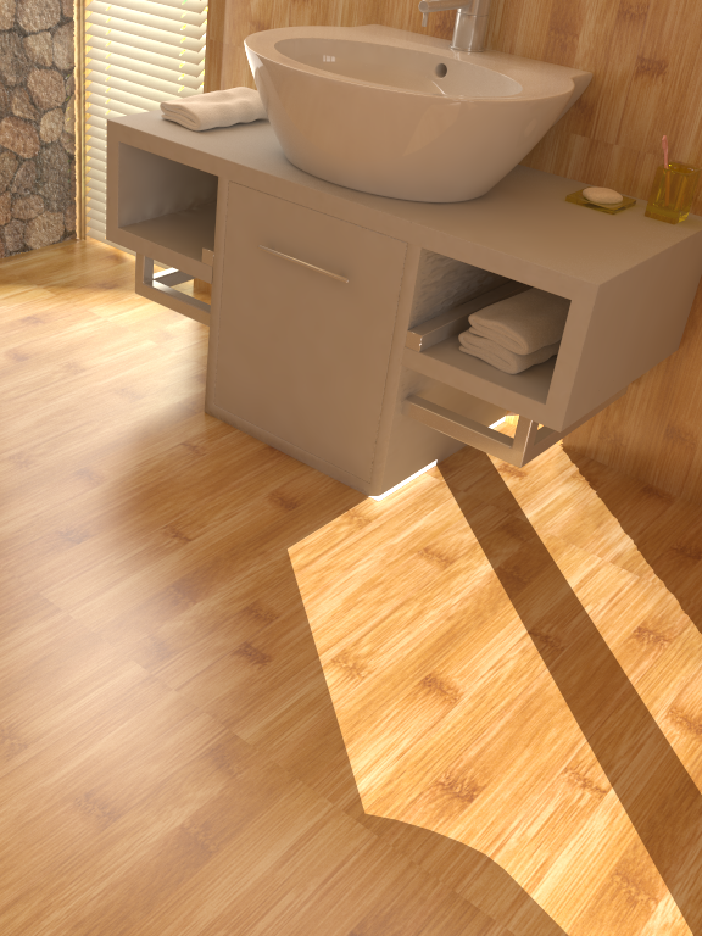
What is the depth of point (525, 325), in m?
1.96
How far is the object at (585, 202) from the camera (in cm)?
204.8
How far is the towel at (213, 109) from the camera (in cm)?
233.9
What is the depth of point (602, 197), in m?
2.03
